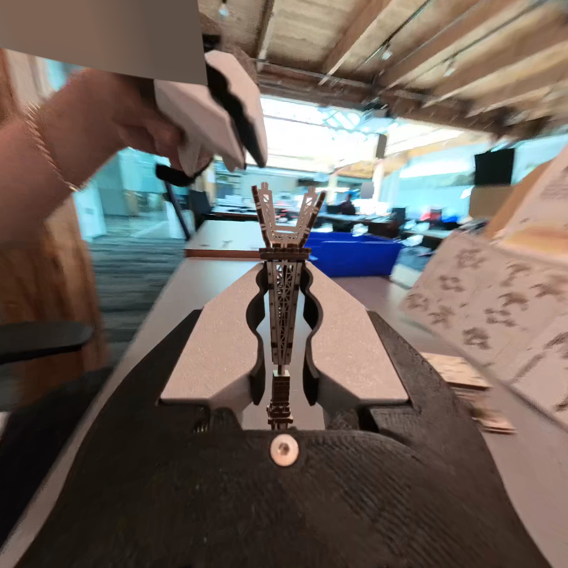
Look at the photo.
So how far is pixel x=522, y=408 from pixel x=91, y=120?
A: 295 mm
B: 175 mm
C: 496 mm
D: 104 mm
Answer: C: 496 mm
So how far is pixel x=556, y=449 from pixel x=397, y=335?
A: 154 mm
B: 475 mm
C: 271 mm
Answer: C: 271 mm
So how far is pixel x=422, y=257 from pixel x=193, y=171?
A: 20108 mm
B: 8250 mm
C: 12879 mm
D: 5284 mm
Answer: D: 5284 mm
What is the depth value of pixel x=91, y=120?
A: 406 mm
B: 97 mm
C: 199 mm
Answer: C: 199 mm
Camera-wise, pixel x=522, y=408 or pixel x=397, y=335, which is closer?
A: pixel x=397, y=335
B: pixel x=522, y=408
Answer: A: pixel x=397, y=335
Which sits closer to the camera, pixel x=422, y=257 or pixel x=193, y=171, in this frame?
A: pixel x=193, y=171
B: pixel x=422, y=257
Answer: A: pixel x=193, y=171
